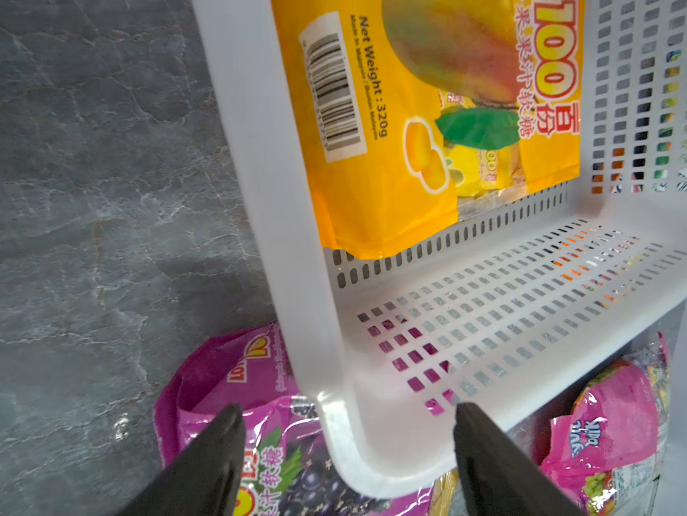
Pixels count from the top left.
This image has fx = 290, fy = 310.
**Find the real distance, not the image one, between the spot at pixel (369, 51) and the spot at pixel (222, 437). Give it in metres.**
0.143 meters.

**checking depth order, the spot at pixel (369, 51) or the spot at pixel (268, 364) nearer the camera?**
The spot at pixel (369, 51).

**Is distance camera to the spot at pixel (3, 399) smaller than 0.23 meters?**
Yes.

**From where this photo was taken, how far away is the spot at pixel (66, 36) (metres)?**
0.129 meters.

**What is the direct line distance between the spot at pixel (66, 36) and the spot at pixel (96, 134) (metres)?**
0.039 meters.

